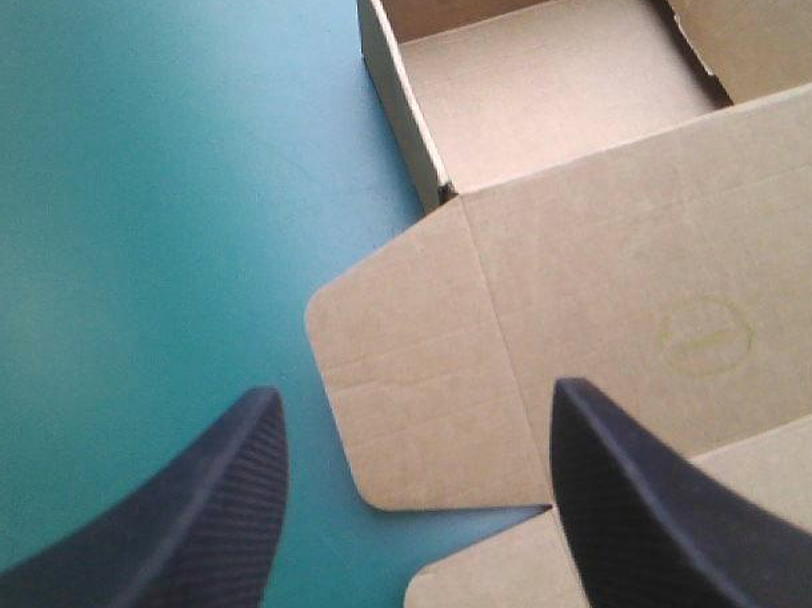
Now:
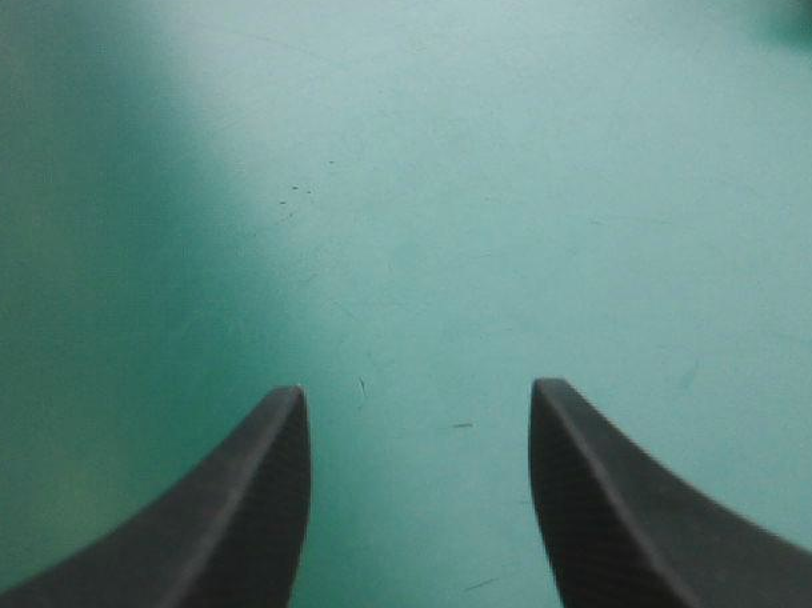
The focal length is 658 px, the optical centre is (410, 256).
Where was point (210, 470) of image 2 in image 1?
on the gripper
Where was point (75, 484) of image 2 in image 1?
out of view
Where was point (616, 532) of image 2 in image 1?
on the gripper
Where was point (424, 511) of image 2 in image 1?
out of view
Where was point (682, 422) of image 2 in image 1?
out of view
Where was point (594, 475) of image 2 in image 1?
on the gripper
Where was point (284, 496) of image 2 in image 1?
on the gripper
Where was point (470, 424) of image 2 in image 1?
out of view
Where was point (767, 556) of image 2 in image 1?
on the gripper
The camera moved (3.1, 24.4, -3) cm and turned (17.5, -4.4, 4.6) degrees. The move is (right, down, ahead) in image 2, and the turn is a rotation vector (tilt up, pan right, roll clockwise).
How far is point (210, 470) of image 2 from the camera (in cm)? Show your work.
In image 1: it moves with the camera, so can't triangulate
Estimated depth ≈ 8.8 cm
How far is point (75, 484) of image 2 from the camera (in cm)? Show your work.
In image 1: out of view, so can't triangulate
Estimated depth ≈ 29.2 cm
